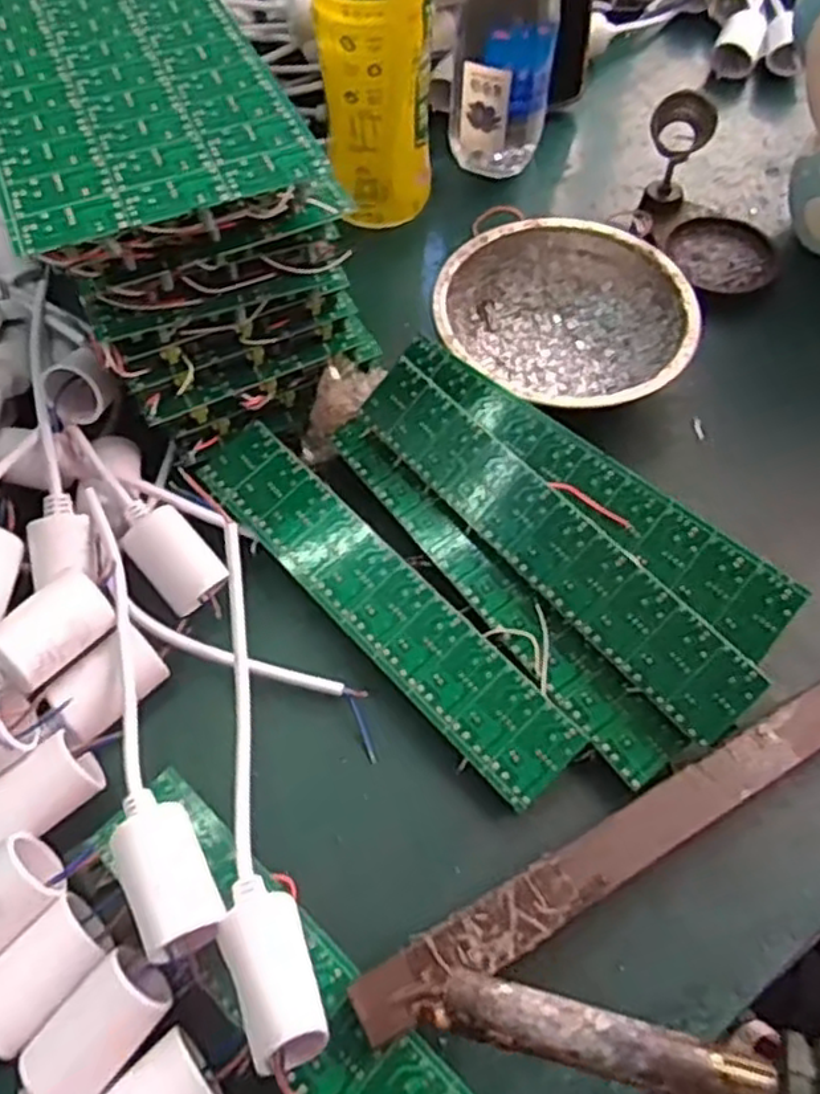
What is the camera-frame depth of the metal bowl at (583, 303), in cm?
43.6
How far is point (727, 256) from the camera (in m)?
0.48
